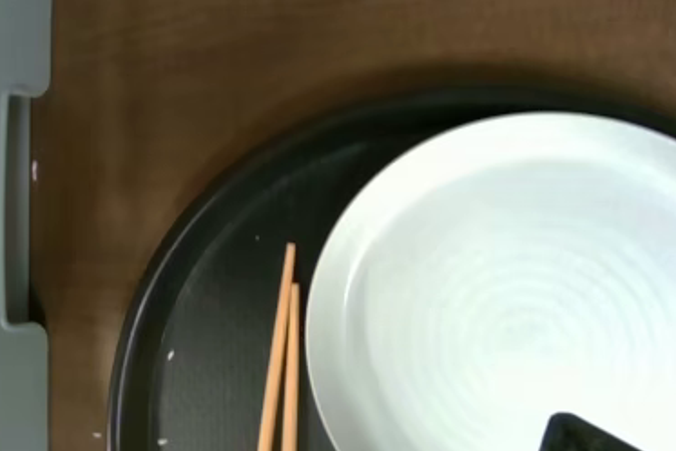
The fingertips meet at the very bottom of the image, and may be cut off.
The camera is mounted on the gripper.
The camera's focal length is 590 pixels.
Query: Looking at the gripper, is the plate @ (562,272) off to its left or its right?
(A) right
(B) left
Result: (A)
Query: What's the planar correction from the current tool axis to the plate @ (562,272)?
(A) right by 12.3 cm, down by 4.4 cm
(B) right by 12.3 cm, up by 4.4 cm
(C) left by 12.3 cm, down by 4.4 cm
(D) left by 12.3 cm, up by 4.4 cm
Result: (A)
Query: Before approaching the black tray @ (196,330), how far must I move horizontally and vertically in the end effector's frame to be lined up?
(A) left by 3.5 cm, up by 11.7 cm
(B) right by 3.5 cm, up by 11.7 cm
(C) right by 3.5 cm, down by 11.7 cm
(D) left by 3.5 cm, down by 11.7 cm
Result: (D)
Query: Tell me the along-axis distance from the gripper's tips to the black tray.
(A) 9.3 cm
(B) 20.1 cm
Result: (B)
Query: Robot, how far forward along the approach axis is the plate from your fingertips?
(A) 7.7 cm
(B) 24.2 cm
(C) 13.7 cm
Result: (C)
